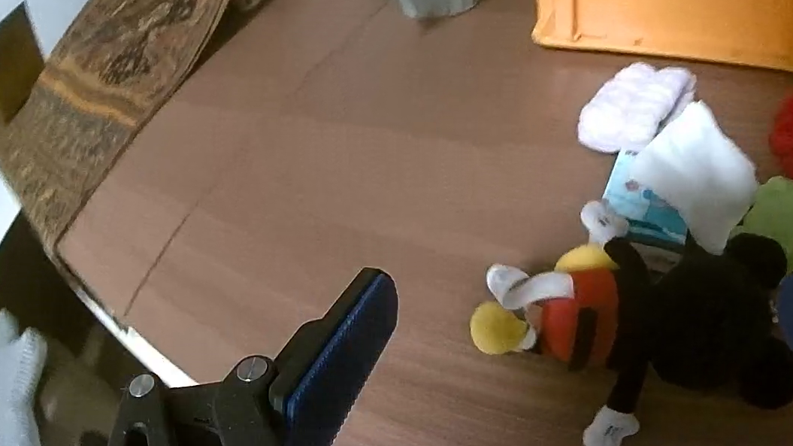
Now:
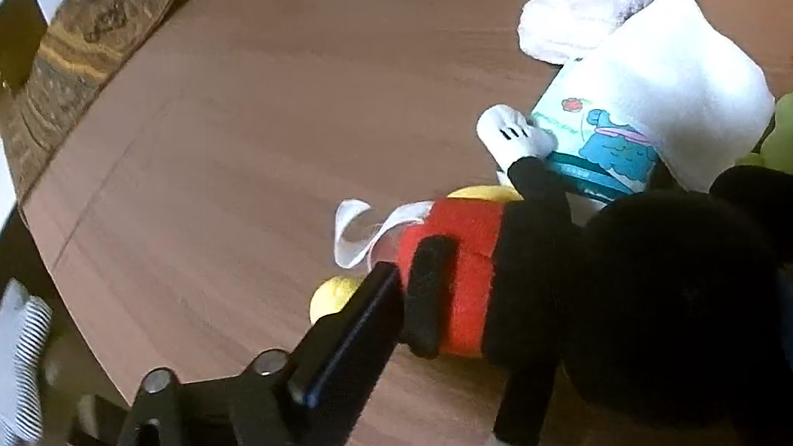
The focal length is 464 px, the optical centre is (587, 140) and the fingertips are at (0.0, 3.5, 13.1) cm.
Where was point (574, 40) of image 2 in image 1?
[623, 138]
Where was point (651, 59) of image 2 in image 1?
[681, 156]
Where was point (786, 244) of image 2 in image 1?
[768, 283]
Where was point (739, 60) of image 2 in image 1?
[735, 156]
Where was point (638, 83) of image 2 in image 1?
[673, 172]
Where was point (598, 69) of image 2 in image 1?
[647, 162]
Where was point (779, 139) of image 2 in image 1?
[759, 214]
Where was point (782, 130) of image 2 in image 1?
[761, 208]
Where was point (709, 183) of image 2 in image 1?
[723, 245]
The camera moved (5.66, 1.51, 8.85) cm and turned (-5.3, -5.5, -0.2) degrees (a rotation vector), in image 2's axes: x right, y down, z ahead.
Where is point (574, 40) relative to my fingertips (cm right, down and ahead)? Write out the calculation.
Match in image 1: (623, 138)
Lens distortion: small
Corrected for the turn = (623, 138) rotated by (5.3, 5.5, 0.2) degrees = (669, 95)
Parallax in x = 669 - 574 = 95 px
Pixels from centre = 669 - 587 = 82 px
Depth = (focal length * move right - pixels from centre * move ahead) / parallax = (464 * 5.66 - 82 * 8.85) / 95 = (2626.24 - 725.7) / 95 = 1900.54 / 95 = 20.0 cm
Right of the camera = (x - centre x) * depth / focal length = (574 - 587) * 20.0 / 464 = -0.6 cm
Down from the camera = (y - centre y) * depth / focal length = (40 - 140) * 20.0 / 464 = -4.3 cm
Offset = (right, down, depth) - fingertips = (-0.6, -4.3, 20.0) - (0.0, 3.5, 13.1) = (-0.6, -7.8, 6.9) cm
Between the fingers? no
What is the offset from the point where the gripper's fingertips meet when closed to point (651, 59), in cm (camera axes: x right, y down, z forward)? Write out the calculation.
Match in image 1: (681, 156)
Lens distortion: small
Corrected for the turn = (681, 156) rotated by (5.3, 5.5, 0.2) degrees = (729, 113)
Parallax in x = 729 - 651 = 78 px
Pixels from centre = 729 - 587 = 142 px
Depth = (focal length * move right - pixels from centre * move ahead) / parallax = (464 * 5.66 - 142 * 8.85) / 78 = (2626.24 - 1256.7) / 78 = 1369.54 / 78 = 17.6 cm
Right of the camera = (x - centre x) * depth / focal length = (651 - 587) * 17.6 / 464 = 2.4 cm
Down from the camera = (y - centre y) * depth / focal length = (59 - 140) * 17.6 / 464 = -3.1 cm
Offset = (right, down, depth) - fingertips = (2.4, -3.1, 17.6) - (0.0, 3.5, 13.1) = (2.4, -6.6, 4.5) cm
Between the fingers? no
